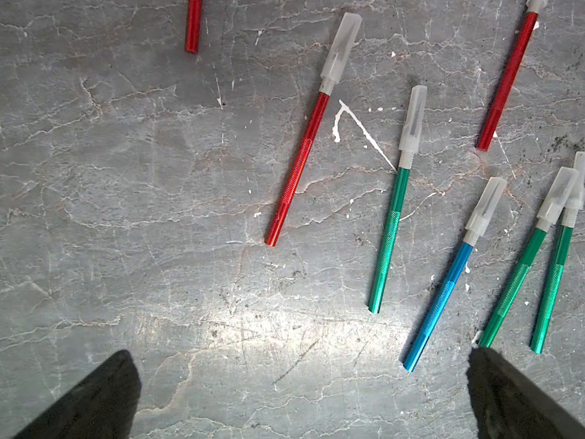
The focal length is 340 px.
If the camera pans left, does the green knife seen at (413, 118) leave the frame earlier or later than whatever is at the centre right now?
earlier

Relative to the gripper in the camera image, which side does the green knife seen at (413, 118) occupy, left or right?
right

